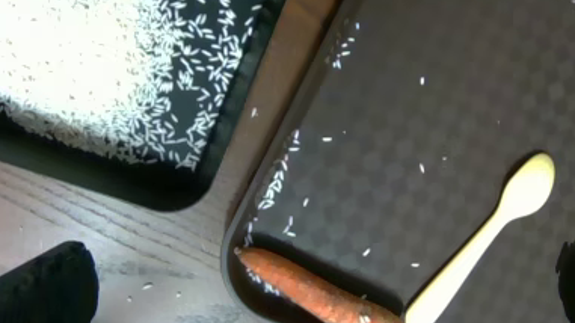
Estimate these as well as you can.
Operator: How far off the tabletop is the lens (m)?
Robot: 0.32 m
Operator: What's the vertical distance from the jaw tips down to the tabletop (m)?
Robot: 0.23 m
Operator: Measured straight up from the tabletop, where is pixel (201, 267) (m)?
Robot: 0.00 m
